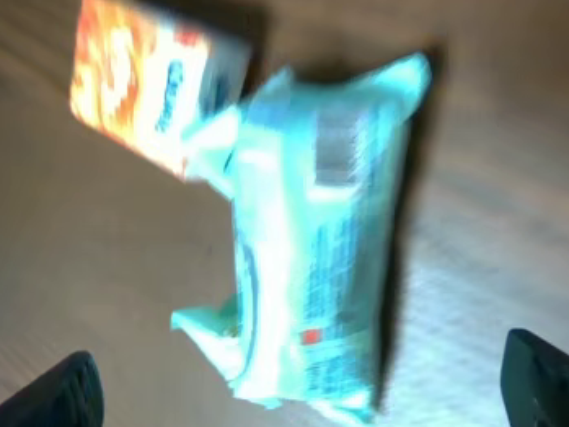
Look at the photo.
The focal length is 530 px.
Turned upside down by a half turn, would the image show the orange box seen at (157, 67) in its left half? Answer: no
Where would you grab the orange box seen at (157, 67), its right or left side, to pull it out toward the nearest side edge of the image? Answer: left
